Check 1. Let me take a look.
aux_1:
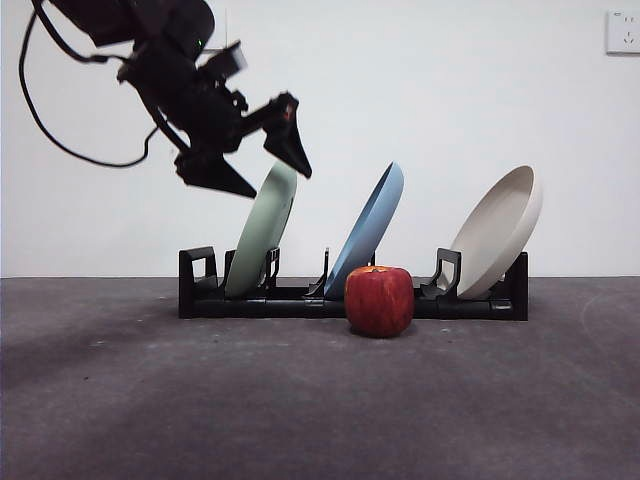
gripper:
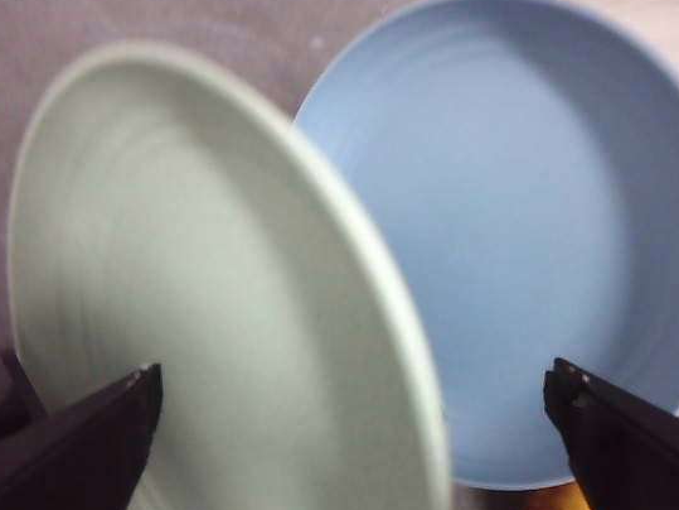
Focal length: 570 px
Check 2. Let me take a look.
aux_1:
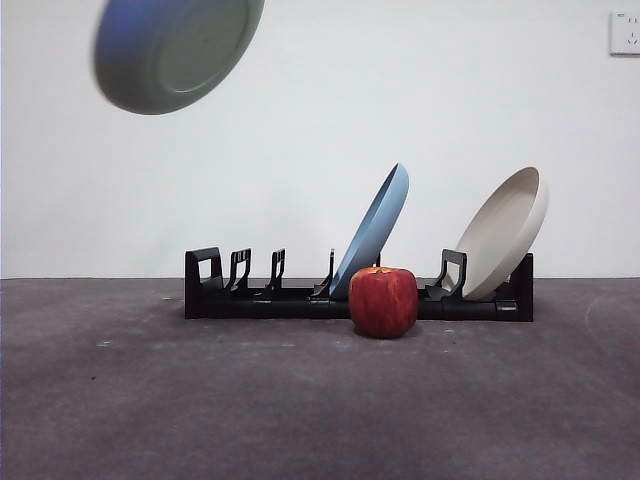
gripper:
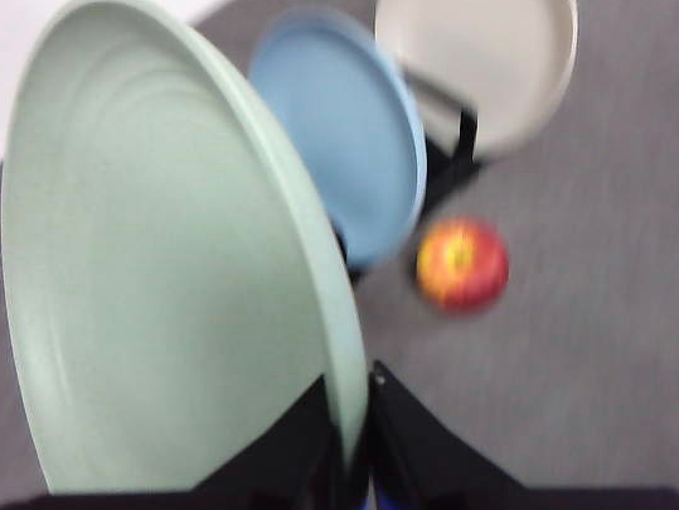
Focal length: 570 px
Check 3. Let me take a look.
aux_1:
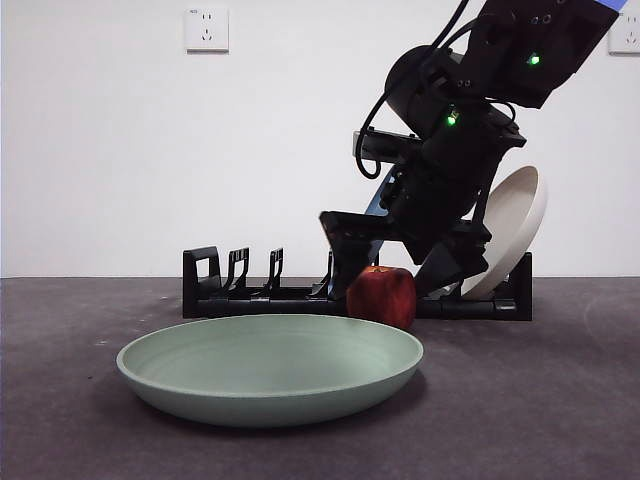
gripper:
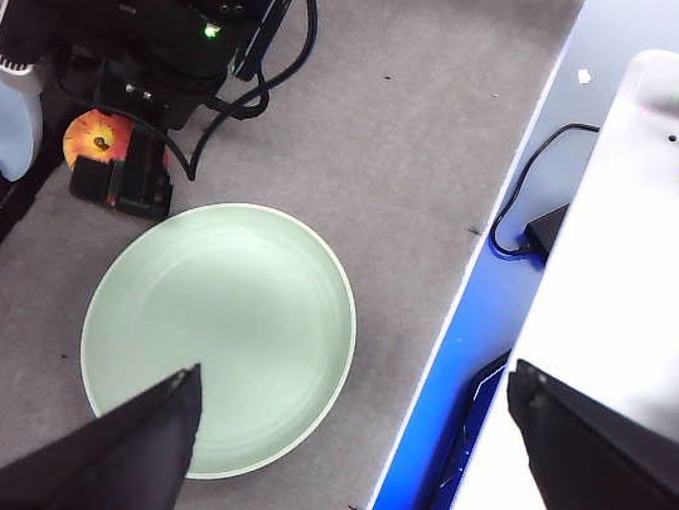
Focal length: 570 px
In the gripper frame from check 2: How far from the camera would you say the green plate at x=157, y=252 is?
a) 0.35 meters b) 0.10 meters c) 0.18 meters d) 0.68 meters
c)
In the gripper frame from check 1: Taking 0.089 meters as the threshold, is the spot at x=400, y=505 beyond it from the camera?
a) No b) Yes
b)
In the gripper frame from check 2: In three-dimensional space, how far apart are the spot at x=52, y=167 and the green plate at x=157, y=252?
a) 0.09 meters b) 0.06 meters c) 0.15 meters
b)
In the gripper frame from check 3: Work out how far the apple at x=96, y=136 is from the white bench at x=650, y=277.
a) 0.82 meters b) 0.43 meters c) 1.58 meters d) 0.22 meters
b)
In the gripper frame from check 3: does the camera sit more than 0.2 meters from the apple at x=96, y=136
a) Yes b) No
a)
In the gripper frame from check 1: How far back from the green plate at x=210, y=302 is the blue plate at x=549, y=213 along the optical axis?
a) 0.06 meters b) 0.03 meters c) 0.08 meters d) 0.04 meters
d)
